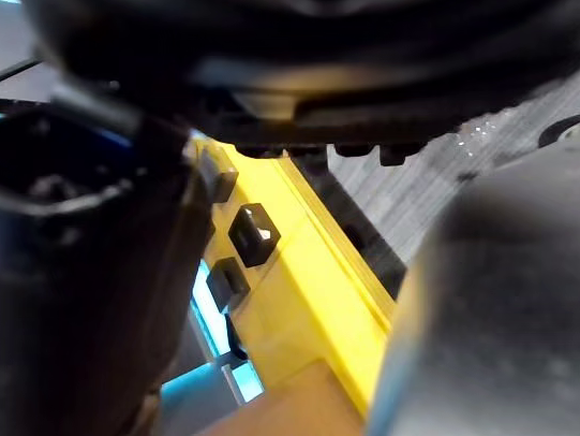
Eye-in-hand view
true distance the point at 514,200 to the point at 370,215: 780 mm
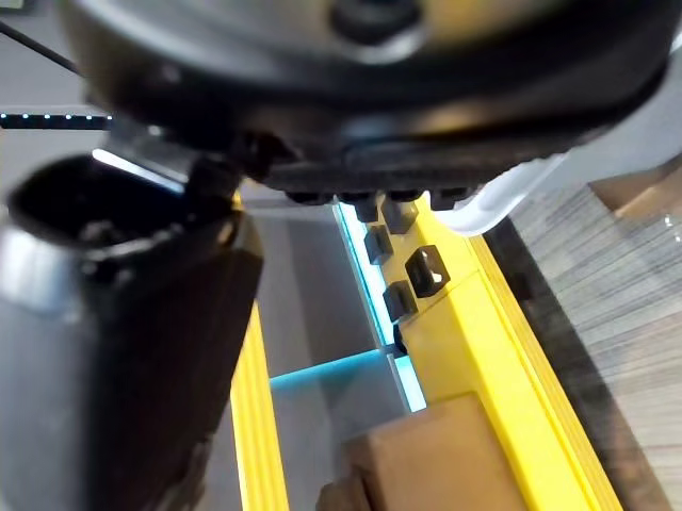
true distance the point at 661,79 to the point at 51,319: 103 mm
